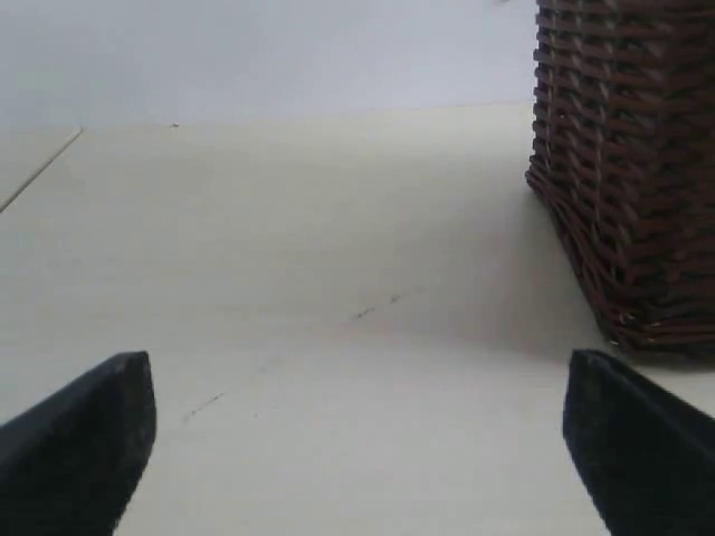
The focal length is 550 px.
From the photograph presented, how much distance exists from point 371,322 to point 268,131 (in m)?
0.34

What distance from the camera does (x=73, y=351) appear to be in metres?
0.37

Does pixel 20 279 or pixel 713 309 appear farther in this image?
pixel 20 279

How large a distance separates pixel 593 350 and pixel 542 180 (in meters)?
0.16

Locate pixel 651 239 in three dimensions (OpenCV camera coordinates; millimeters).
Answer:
(165, -2, 309)

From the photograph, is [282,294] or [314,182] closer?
[282,294]

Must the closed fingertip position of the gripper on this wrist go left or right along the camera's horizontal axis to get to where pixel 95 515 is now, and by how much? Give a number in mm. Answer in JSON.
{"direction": "left", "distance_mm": 47}

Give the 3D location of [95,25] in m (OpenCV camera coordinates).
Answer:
(-0.285, -0.240, 0.610)

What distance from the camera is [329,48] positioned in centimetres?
62.1

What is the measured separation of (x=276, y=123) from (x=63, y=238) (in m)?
0.27

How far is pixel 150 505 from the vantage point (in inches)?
11.03

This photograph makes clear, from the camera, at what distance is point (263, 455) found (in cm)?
29.8

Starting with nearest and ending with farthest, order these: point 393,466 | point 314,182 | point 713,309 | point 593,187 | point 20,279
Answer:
point 393,466, point 713,309, point 593,187, point 20,279, point 314,182

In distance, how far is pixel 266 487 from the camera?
0.28 m

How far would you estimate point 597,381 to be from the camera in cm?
10.5

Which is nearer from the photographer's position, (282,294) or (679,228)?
(679,228)

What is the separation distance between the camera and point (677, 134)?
0.917ft

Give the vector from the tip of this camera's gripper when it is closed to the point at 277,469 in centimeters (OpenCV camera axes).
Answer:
(-4.2, 8.7, 17.1)

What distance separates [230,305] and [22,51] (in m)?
0.45

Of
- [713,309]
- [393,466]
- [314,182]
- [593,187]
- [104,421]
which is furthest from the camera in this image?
[314,182]

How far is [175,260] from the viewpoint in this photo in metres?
0.45

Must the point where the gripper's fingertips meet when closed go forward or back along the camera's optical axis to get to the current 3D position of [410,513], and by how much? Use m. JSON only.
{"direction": "forward", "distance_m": 0.147}

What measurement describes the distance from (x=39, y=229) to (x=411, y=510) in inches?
16.28

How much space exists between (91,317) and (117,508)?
12.92 inches

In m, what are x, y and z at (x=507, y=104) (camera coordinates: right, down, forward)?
(0.180, -0.164, 0.654)

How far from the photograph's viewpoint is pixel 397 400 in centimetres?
32.0

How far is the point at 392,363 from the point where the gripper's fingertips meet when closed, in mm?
229
